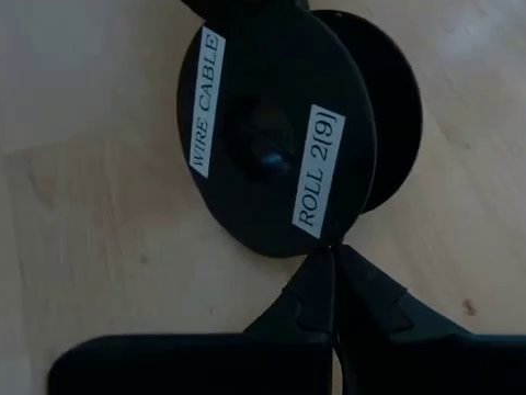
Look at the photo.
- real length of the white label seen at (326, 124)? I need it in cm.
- 3.7 centimeters
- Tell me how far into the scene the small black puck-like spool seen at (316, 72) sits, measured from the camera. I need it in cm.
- 9.9 centimeters
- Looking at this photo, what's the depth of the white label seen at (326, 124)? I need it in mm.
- 103 millimeters
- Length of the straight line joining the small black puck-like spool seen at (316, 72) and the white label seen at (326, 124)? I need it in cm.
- 1.4 centimeters
